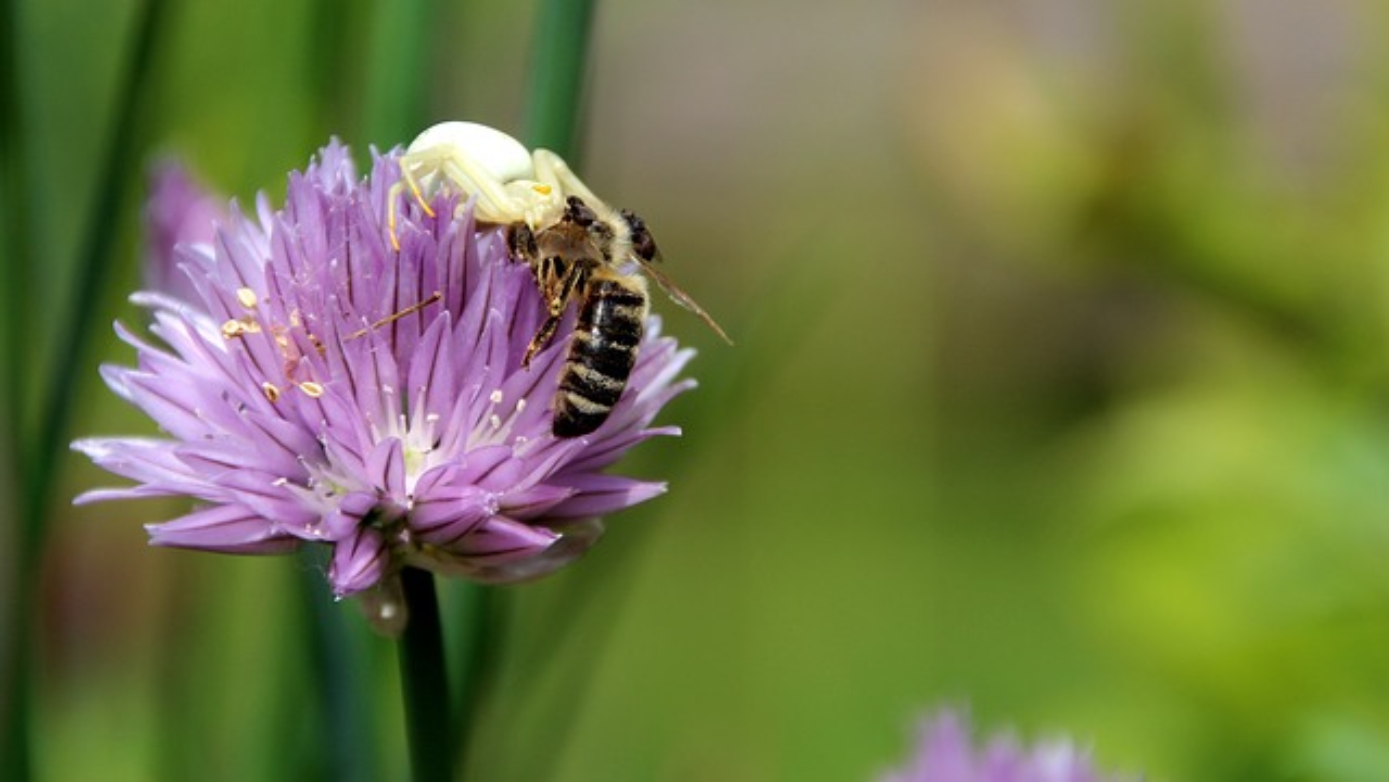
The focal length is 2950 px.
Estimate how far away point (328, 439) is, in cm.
12.5
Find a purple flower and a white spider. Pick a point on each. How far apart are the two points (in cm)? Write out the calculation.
Purple flower: at (370, 394), depth: about 12.7 cm
White spider: at (485, 177), depth: about 12.9 cm
Offset across the image: about 1.1 cm
Depth offset = 12.9 - 12.7 = 0.2 cm
Total distance = sqrt(offset across the image^2 + depth offset^2) = sqrt(1.1^2 + 0.2^2) = 1.1 cm
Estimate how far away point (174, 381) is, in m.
0.13
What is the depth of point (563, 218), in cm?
13.2
